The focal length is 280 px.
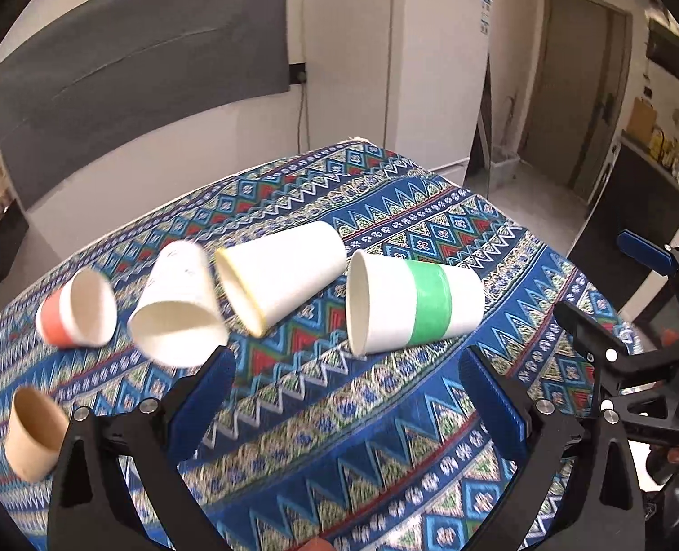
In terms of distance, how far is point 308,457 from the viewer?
0.494 feet

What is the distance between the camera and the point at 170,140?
0.74 m

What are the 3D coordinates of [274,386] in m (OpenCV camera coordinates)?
(-0.046, 0.080, 0.184)

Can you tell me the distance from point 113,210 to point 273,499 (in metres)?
1.07

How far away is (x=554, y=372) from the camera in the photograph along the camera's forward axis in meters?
0.18

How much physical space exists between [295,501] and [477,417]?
13.7 centimetres

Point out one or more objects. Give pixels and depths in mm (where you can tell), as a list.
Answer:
- yellow-rimmed white cup [279, 279]: 181 mm
- table [392, 450]: 153 mm
- plain white cup [178, 310]: 182 mm
- tan cup [32, 432]
- green-banded cup [414, 308]: 163 mm
- orange-banded cup [75, 308]

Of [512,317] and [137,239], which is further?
[137,239]

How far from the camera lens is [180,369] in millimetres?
188

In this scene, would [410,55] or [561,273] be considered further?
[410,55]

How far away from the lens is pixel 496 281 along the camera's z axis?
0.821ft

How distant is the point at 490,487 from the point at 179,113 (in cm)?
110.5

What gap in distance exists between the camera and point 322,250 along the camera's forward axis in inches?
8.20

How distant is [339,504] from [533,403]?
0.14 meters

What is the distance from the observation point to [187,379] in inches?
3.16

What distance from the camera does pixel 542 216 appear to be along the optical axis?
5.357 feet

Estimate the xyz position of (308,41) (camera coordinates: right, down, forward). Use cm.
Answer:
(-12.2, -86.7, 75.3)

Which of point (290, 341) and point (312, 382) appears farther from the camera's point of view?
point (290, 341)
